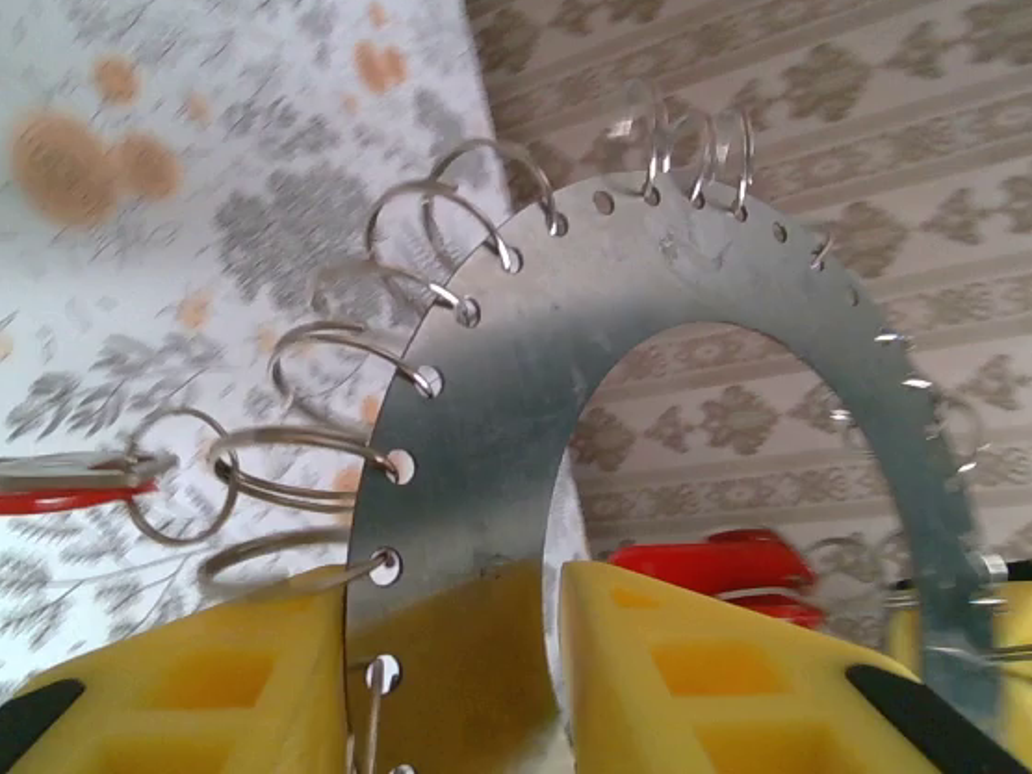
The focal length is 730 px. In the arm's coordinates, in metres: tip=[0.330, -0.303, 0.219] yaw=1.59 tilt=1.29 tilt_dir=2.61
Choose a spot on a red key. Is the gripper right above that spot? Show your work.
Red key: at (8, 496)
Where the gripper would land: (463, 594)
Offset right in the image ≈ 0.045 m (measured in the arm's xy plane; from this camera angle, the point appears left of the landing spot)
Offset up in the image ≈ 0.053 m
Image right, in the arm's axes = (cos(yaw), sin(yaw)) = (cos(1.59), sin(1.59)) = (-0.019, 1.000)
Image up, in the arm's axes = (-sin(yaw), cos(yaw)) = (-1.000, -0.019)
Move = offset right * image right + offset up * image up = 0.045 * (-0.019, 1.000) + 0.053 * (-1.000, -0.019) = (-0.054, 0.044) m
Target = tip + move = (0.330, -0.303) + (-0.054, 0.044) = (0.276, -0.259) m
Distance to move = sqrt((-0.054)^2 + 0.044^2) = 0.070 m
Lined up (within 0.02 m)? 0.070 >= 0.02, so no
